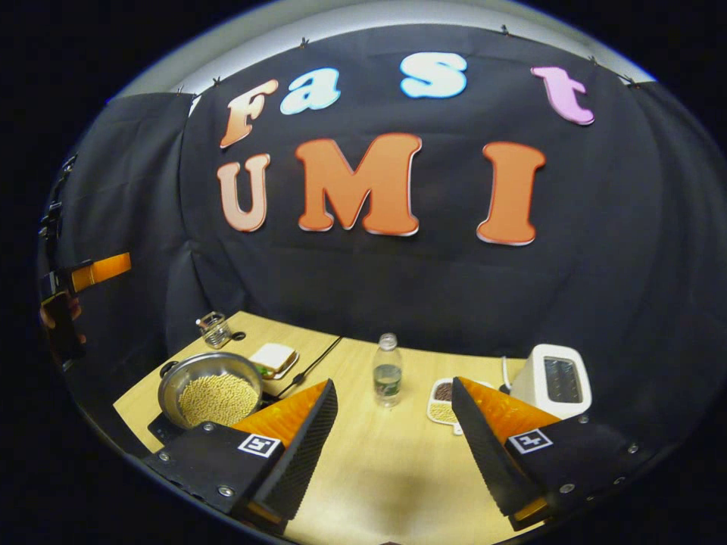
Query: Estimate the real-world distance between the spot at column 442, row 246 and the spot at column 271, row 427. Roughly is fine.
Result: approximately 624 millimetres
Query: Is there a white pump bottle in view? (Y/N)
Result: N
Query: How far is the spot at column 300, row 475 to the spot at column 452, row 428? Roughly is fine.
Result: approximately 464 millimetres
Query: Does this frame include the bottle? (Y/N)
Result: Y
